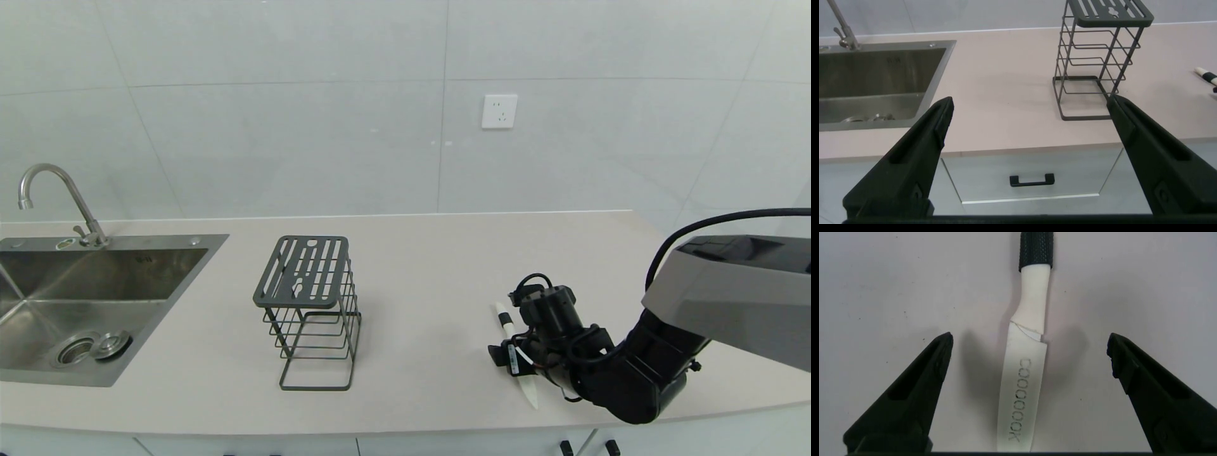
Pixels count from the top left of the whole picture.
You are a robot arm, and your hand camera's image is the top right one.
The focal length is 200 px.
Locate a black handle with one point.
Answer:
(1032, 183)

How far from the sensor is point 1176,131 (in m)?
0.398
